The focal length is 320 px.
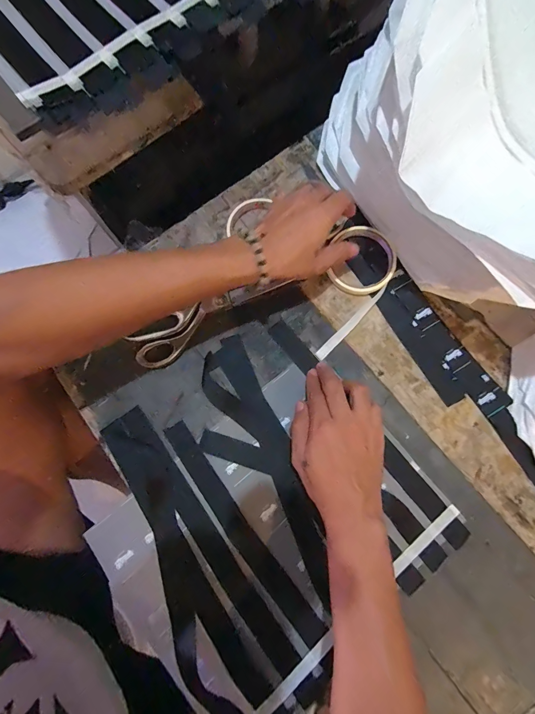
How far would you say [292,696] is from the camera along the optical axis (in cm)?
31.5

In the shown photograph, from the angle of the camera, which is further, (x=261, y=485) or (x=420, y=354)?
(x=420, y=354)

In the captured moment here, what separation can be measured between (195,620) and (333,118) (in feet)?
1.996

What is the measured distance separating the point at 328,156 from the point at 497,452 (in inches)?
16.92

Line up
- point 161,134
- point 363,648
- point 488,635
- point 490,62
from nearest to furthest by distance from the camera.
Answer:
point 363,648 < point 490,62 < point 488,635 < point 161,134

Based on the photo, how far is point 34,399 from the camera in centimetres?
37.1

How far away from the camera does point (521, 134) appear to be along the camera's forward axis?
294 millimetres

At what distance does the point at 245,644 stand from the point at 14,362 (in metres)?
0.338

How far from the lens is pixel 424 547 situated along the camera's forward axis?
1.151ft

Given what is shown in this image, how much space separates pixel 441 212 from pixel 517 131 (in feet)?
0.322

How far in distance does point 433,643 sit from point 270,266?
42.0 centimetres

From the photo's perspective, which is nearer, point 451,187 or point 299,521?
point 451,187

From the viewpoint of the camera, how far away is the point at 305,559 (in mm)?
346

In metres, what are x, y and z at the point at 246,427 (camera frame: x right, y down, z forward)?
(-0.025, 0.082, 0.380)

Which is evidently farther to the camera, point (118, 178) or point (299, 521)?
point (118, 178)

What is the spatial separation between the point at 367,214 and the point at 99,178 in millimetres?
357

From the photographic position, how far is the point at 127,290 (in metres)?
0.267

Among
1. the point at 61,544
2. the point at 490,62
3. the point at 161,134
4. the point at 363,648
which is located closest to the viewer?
the point at 363,648

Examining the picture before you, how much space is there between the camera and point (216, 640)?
1.053ft

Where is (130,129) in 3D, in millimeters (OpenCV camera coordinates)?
(-174, -290, 413)

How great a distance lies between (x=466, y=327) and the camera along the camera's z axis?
41.0cm

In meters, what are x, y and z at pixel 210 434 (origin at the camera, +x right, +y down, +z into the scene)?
(-0.066, 0.090, 0.375)

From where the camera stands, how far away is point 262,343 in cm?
40.6
